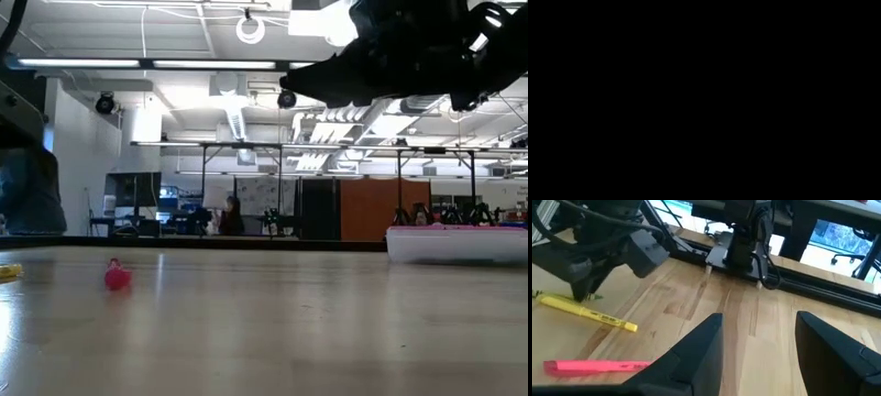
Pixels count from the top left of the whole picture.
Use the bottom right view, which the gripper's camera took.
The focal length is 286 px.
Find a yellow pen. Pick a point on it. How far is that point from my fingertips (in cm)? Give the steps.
Where the fingertips would meet: pixel (759, 324), depth ~ 10.9 cm
Yellow pen: pixel (587, 311), depth ~ 37.7 cm
Ahead = object depth - fingertip depth = 37.7 - 10.9 = 26.8 cm
Right of the fingertips ~ -20.3 cm
Down from the fingertips ~ 2.8 cm
Distance = sqrt(ahead**2 + right**2 + down**2) = sqrt(26.8**2 + (-20.3)**2 + 2.8**2) = 33.7 cm
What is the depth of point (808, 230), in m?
0.88
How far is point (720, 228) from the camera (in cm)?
83.1
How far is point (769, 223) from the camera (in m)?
0.55
